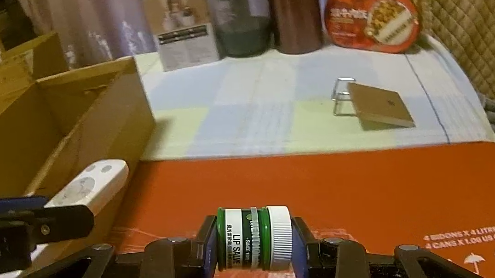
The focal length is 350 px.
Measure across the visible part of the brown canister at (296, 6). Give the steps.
True size ≈ 10.3 cm
Edge pixels: (270, 11), (319, 3)
Size in pixels = √((319 − 270)² + (11 − 3)²) = 50 px
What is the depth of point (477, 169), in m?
0.367
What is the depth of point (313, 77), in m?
0.620
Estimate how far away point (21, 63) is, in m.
1.062
